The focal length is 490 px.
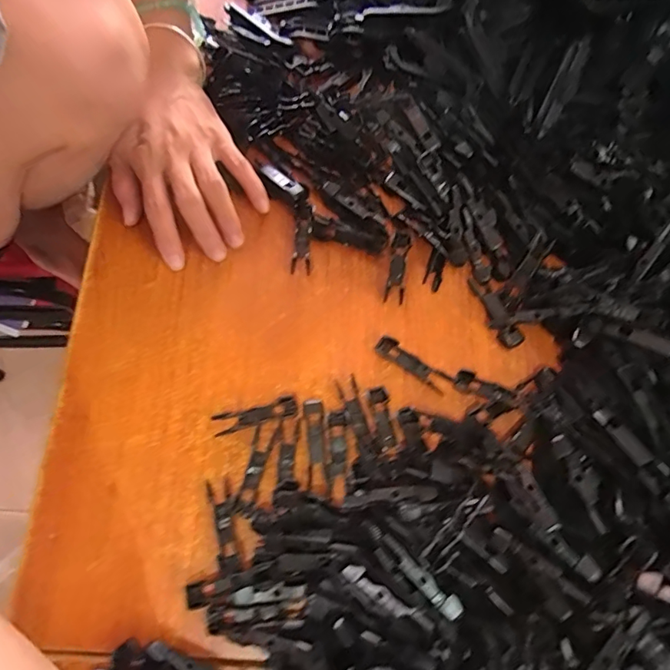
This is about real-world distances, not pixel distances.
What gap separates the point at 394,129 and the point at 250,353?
20.1cm

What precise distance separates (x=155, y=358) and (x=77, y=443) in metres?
0.072

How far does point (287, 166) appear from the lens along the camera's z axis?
1.236ft

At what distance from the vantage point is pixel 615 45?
0.356 metres

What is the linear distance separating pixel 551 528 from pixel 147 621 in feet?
0.778

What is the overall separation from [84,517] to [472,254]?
0.307 m

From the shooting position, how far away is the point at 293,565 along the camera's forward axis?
28.4 cm

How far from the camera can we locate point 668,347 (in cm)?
28.8

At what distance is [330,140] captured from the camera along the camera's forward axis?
1.229 feet

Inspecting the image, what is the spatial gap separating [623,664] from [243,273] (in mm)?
310

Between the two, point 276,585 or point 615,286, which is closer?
point 276,585

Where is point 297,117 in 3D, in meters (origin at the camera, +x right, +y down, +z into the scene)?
(-0.029, -0.169, 0.381)

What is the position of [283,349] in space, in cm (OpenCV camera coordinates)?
(-3.5, 1.0, 33.7)

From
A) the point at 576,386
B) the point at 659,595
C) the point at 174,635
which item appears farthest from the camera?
the point at 576,386

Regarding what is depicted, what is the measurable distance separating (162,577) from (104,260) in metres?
0.216

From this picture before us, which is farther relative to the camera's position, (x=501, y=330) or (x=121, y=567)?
(x=501, y=330)

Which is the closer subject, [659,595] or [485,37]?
[659,595]

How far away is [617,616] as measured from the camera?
246mm

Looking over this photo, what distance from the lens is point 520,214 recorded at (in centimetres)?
34.9

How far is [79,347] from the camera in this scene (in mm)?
331

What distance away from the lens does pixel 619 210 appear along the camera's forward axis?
0.339 m

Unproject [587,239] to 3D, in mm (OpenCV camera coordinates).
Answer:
(172, -65, 333)

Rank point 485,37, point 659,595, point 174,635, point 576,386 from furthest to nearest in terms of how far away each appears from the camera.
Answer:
1. point 485,37
2. point 576,386
3. point 174,635
4. point 659,595
